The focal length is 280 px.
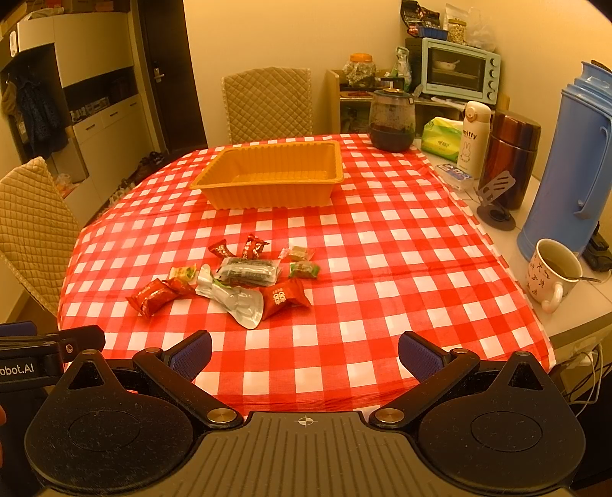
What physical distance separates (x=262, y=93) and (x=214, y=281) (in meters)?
1.195

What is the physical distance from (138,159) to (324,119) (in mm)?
2282

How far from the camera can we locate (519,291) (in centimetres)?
33.2

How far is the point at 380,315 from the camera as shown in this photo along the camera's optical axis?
336 millimetres

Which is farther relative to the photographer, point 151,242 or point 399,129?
point 399,129

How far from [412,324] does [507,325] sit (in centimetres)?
13.7

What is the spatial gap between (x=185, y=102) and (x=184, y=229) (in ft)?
10.064

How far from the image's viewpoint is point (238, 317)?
0.342 m

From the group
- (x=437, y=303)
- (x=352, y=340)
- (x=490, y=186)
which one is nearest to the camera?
(x=352, y=340)

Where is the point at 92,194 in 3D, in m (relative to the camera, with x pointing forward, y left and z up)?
(1.924, 1.853, 0.609)

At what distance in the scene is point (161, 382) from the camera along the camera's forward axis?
68mm

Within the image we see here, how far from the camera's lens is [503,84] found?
99.5 cm

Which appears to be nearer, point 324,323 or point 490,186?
point 324,323

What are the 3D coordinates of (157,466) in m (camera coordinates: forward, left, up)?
(0.037, 0.027, -0.037)

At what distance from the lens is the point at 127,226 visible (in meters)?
0.526

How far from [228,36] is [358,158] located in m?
1.208

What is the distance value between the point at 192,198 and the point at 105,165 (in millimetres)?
2313

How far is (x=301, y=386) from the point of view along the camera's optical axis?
277mm

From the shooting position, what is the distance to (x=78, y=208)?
177.3 centimetres

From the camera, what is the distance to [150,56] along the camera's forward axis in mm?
2260

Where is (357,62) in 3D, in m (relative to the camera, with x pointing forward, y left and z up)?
(1.150, -0.257, 1.006)

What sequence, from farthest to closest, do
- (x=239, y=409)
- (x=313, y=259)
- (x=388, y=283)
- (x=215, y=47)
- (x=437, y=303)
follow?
(x=215, y=47) → (x=313, y=259) → (x=388, y=283) → (x=437, y=303) → (x=239, y=409)

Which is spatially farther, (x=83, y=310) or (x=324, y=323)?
(x=83, y=310)
